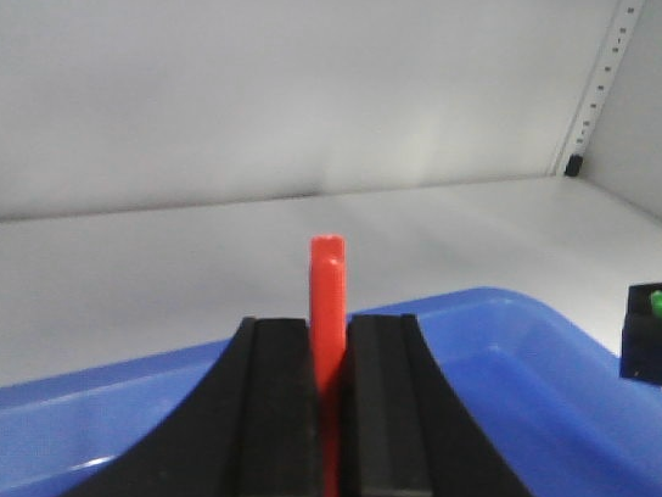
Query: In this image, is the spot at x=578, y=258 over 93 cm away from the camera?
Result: no
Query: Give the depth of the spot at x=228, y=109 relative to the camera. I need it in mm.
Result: approximately 419 mm
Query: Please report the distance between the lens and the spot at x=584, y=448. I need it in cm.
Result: approximately 29.9 cm
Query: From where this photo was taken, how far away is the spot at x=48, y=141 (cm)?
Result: approximately 37.1 cm
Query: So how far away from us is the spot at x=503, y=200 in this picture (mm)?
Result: approximately 557 mm
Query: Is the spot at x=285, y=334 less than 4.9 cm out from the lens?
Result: no
